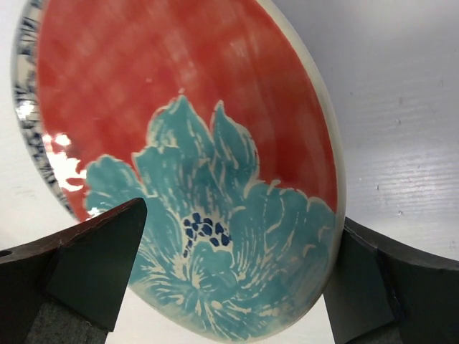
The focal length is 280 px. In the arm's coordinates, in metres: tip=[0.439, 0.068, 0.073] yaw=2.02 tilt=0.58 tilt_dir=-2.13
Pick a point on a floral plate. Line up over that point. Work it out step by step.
Floral plate: pixel (190, 107)
Going straight down, the gripper lands at: (224, 206)
Gap right in the image: about -0.021 m
Gap up in the image: about 0.049 m
Image right, in the arm's axes = (cos(yaw), sin(yaw)) = (cos(2.02), sin(2.02)) = (-0.434, 0.901)
Image up, in the arm's axes = (-sin(yaw), cos(yaw)) = (-0.901, -0.434)
Move = gap right * image right + gap up * image up = -0.021 * (-0.434, 0.901) + 0.049 * (-0.901, -0.434) = (-0.035, -0.040) m
Target = tip + move = (0.439, 0.068) + (-0.035, -0.040) = (0.404, 0.028) m
Distance to move = sqrt((-0.035)^2 + (-0.040)^2) = 0.053 m
Lined up to begin with (within 0.02 m)? 0.053 >= 0.02, so no
